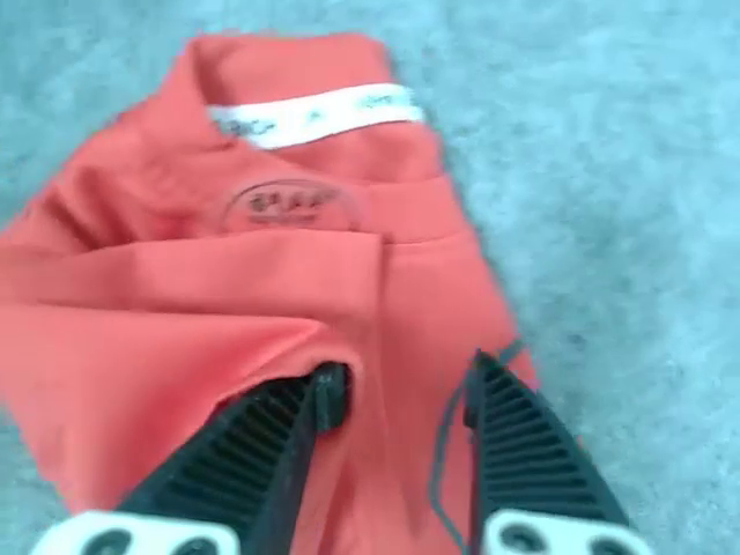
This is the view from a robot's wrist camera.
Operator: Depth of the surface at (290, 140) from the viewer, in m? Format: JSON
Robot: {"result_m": 0.129}
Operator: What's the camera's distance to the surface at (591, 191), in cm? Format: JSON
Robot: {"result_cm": 16.5}
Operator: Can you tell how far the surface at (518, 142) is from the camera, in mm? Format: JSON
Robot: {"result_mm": 158}
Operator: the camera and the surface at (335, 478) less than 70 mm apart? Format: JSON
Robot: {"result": false}
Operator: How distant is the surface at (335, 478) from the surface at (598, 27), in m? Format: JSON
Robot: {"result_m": 0.152}
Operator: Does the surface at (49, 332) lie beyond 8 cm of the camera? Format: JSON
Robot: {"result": true}
